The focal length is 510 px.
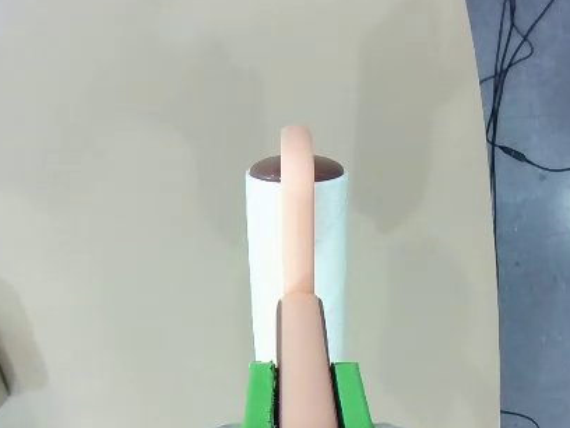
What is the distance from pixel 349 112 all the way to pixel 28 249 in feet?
1.053

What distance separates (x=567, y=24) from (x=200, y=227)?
1.007 metres

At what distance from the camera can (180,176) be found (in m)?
0.380

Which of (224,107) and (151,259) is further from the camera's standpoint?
(151,259)

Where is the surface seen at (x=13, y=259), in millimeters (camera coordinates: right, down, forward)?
(-268, 38, 449)

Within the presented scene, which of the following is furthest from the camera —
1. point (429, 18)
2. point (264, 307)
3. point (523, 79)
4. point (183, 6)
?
point (523, 79)

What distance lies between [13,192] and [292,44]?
291 mm

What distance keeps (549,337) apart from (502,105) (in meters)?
0.596

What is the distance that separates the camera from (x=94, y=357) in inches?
17.61

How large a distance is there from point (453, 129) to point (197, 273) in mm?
220

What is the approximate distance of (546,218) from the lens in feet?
3.554

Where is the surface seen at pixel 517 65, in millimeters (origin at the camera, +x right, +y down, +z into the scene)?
(512, -345, 1023)

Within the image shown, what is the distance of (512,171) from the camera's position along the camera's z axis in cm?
108.5

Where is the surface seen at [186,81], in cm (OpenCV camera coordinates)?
(-7.3, -9.8, 36.1)

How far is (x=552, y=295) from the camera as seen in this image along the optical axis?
1118mm

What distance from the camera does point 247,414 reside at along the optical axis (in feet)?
0.392

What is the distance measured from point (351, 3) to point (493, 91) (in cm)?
86.2

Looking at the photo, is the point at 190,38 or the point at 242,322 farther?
the point at 242,322

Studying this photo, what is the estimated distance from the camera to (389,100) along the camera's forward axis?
1.067 ft

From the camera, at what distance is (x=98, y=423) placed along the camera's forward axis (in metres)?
0.470

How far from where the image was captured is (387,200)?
34.1 cm

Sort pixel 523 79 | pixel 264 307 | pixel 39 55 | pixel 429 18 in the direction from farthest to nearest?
pixel 523 79
pixel 39 55
pixel 429 18
pixel 264 307

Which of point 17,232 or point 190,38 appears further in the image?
point 17,232
